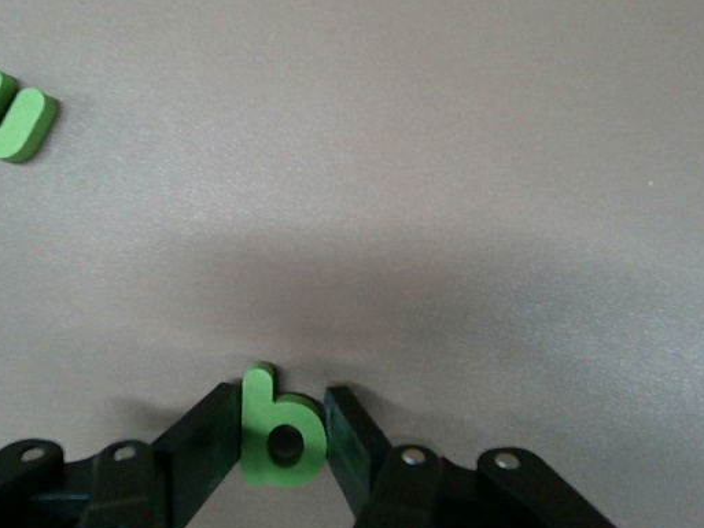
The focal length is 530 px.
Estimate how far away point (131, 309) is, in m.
0.160
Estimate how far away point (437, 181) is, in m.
0.162
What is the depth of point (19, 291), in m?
0.160
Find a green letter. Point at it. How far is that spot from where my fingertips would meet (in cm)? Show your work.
Where the fingertips would meet: pixel (283, 424), depth ≈ 16.4 cm
Green letter: pixel (268, 410), depth ≈ 14.9 cm
Forward = object depth - fingertip depth = 14.9 - 16.4 = -1.5 cm
Right of the fingertips ≈ -0.3 cm
Down from the fingertips ≈ -1.0 cm
Straight-line distance = sqrt(forward^2 + right^2 + down^2) = sqrt((-1.5)^2 + (-0.3)^2 + (-1.0)^2) = 1.8 cm
